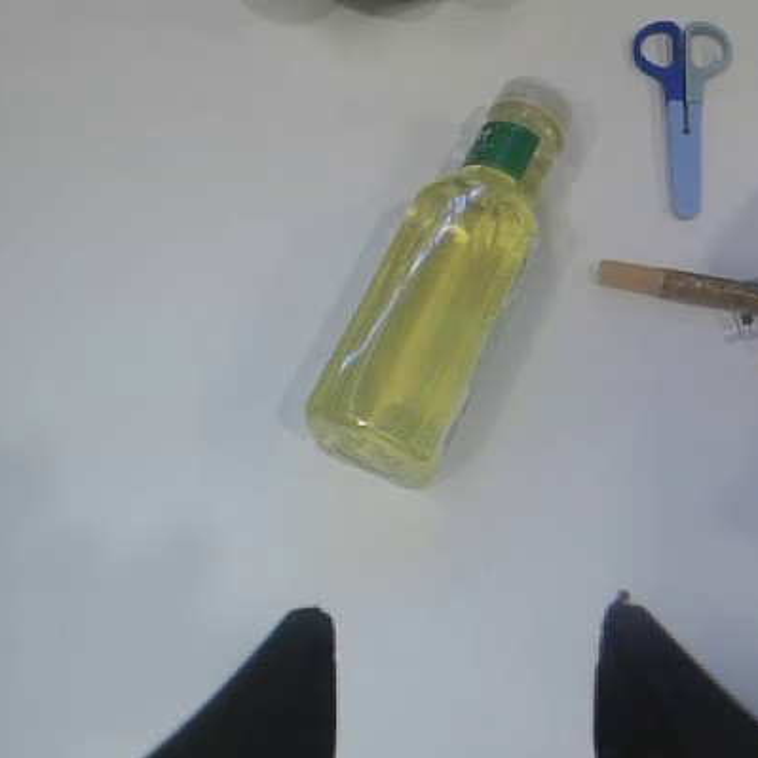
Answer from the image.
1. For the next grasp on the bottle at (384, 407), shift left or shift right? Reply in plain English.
I'd say left.
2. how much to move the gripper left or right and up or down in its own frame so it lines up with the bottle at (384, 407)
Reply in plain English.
Move the gripper 3 centimetres left and 6 centimetres down.
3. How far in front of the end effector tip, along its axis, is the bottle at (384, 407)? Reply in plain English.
About 26 centimetres along the axis.
